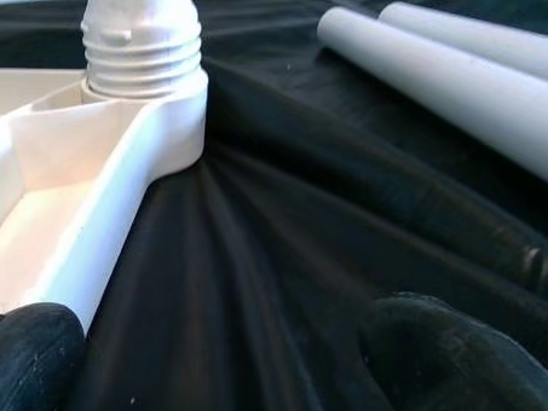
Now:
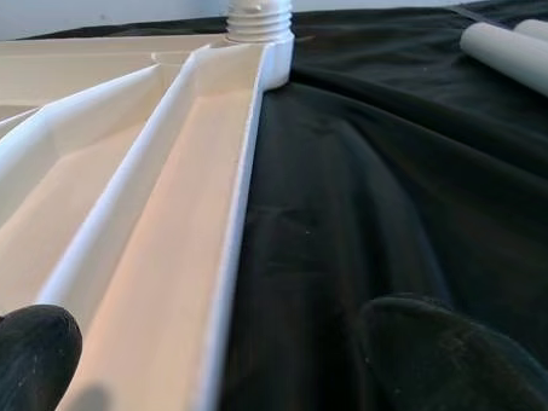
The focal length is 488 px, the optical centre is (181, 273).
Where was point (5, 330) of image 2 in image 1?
on the gripper
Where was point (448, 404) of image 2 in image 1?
on the gripper
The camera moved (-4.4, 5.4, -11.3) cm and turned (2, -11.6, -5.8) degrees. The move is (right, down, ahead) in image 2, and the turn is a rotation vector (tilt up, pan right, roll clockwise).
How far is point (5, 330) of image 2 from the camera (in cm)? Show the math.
In image 1: it moves with the camera, so can't triangulate
Depth ≈ 8.0 cm
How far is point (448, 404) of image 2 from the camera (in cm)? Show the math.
In image 1: it moves with the camera, so can't triangulate
Depth ≈ 7.5 cm
